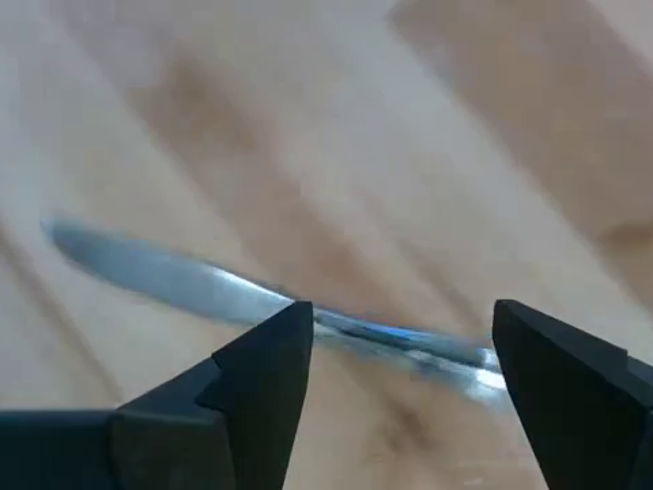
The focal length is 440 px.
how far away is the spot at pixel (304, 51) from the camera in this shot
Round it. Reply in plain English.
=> The camera is separated from the spot at pixel (304, 51) by 15 centimetres.
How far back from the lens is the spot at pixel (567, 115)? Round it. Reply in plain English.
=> Seen from the camera, the spot at pixel (567, 115) lies at a depth of 12 centimetres.
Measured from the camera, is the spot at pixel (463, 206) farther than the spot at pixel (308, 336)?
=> yep
